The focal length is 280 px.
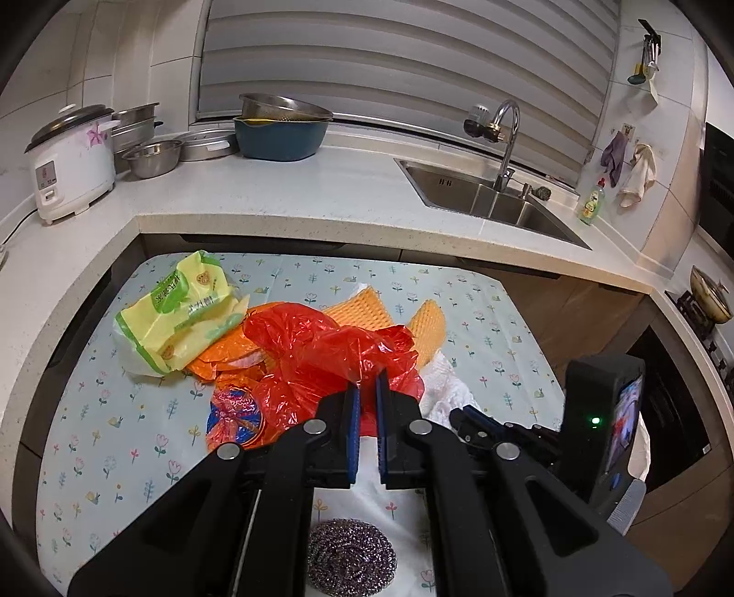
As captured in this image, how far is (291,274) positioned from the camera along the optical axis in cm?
42.5

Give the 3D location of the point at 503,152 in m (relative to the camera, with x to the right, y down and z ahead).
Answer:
(0.549, -0.592, 0.947)

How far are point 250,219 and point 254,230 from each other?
0.02 meters

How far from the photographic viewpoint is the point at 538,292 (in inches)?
23.92

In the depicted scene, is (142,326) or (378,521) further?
(142,326)

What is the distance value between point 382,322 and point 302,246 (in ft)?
0.82

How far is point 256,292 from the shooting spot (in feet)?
1.26

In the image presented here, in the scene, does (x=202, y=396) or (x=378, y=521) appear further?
(x=202, y=396)

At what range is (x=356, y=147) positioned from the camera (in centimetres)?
86.1

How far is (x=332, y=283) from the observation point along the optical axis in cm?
42.3

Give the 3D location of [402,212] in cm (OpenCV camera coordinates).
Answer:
(6.3, -15.7, 50.1)

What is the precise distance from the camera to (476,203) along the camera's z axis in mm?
940

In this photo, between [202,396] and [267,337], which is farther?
[202,396]

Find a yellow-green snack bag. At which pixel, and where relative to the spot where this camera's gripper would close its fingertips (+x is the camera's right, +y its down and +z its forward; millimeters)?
[179, 312], offset (-204, -20, 127)

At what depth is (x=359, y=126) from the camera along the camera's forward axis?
33.35 inches

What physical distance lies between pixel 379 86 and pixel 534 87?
0.63 m

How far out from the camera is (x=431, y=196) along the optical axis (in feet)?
3.02

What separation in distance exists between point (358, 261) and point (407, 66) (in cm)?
77.1
